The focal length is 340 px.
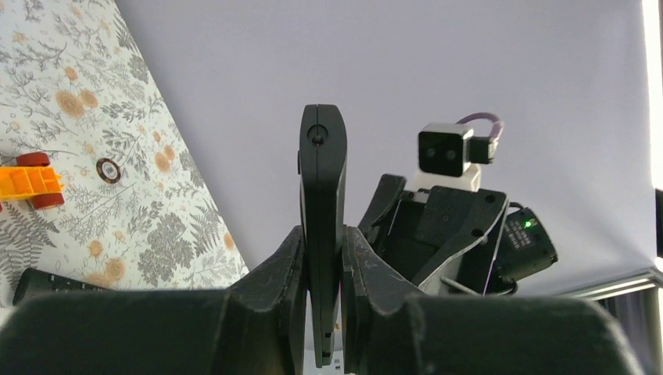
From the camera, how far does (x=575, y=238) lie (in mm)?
784

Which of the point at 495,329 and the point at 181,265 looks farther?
the point at 181,265

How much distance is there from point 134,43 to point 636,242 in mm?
1190

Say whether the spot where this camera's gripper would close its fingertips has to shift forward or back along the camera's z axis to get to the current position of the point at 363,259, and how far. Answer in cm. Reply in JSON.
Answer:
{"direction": "back", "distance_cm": 4.9}

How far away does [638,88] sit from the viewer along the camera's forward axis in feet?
2.175

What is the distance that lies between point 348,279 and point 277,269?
0.020 m

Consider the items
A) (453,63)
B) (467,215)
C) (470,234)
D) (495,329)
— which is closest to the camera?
(495,329)

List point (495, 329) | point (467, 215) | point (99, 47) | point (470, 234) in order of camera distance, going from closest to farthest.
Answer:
point (495, 329)
point (470, 234)
point (467, 215)
point (99, 47)

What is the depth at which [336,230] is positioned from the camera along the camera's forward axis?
10.1cm

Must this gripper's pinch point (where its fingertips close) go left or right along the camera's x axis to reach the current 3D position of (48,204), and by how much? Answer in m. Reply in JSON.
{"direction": "left", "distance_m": 0.315}

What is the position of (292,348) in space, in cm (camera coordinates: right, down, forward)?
(-0.8, 3.2, 6.8)

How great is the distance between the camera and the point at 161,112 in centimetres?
68.6

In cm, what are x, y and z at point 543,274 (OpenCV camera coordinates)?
(51.7, 20.5, 81.8)

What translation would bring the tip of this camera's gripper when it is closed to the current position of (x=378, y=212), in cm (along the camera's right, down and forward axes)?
(3.8, -0.2, 11.7)

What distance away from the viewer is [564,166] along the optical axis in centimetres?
72.7

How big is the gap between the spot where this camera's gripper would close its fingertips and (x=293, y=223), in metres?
0.676

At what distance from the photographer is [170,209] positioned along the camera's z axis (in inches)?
24.06

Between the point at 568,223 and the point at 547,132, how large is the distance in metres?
0.227

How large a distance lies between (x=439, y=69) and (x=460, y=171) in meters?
0.473

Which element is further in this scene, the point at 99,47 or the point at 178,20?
the point at 178,20

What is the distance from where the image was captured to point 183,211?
648 mm

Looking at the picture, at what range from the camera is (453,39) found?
66.0 centimetres

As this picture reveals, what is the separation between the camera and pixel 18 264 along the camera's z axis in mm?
345

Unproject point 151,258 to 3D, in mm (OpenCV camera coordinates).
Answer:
(-287, 106, 527)

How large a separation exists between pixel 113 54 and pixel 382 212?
607mm

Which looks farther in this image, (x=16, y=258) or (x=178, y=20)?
(x=178, y=20)

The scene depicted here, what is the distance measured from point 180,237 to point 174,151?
0.187 meters
